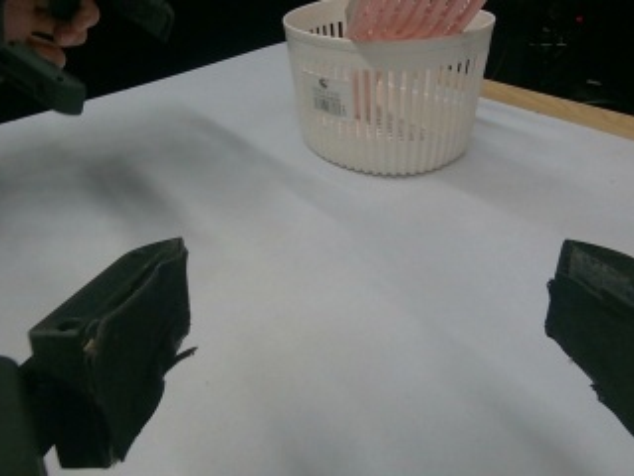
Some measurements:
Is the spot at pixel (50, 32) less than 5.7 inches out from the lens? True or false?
False
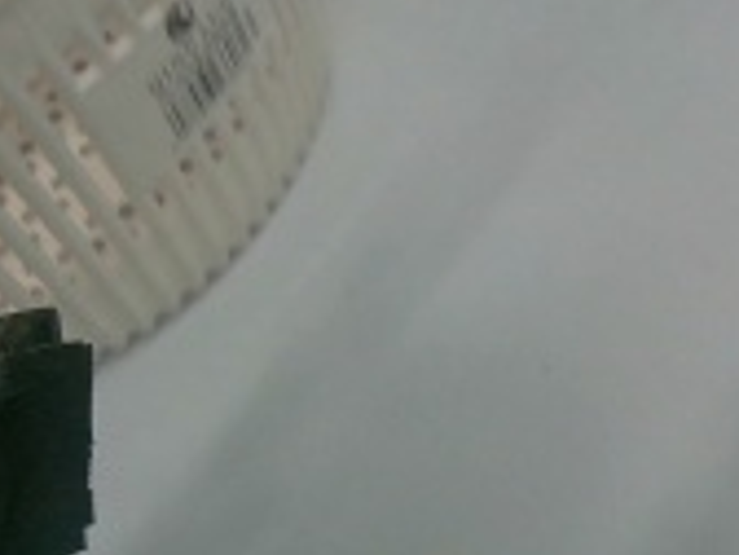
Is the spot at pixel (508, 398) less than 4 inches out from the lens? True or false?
False
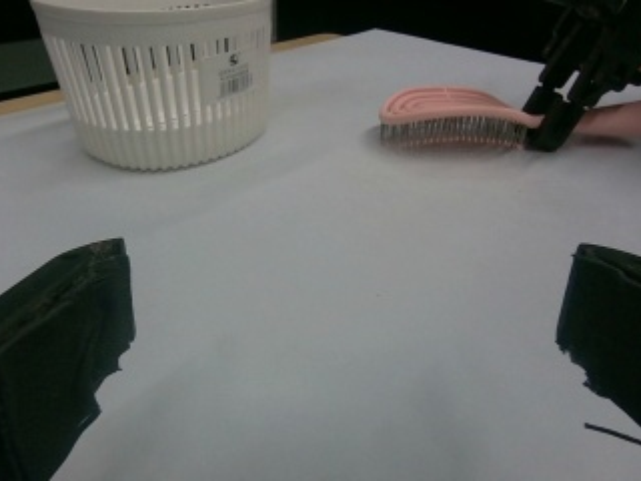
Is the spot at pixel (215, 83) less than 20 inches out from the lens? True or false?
True
